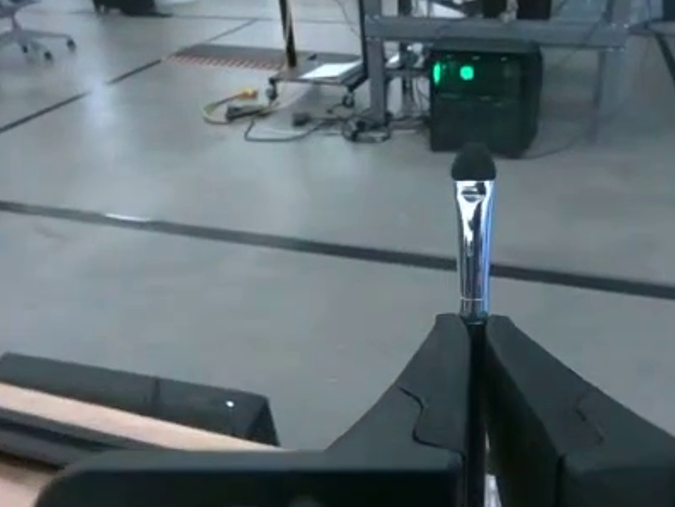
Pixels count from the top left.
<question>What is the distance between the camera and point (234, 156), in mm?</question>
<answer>Around 2742 millimetres.</answer>
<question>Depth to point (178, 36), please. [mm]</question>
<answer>About 4700 millimetres from the camera.</answer>
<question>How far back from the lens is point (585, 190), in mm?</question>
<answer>I'd say 2176 millimetres.</answer>
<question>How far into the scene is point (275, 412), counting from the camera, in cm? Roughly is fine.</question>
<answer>It's 142 centimetres away.</answer>
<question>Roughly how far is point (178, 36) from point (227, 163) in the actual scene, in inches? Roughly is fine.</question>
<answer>Estimated: 100 inches.</answer>
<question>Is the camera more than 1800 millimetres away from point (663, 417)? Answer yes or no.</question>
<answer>no</answer>
